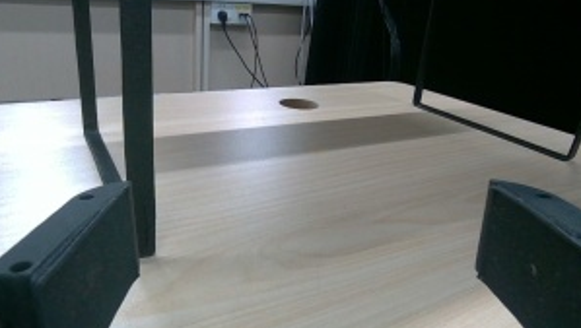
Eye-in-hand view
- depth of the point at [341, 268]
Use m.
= 0.259
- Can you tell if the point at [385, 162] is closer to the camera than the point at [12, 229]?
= No
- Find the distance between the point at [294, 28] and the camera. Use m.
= 1.617
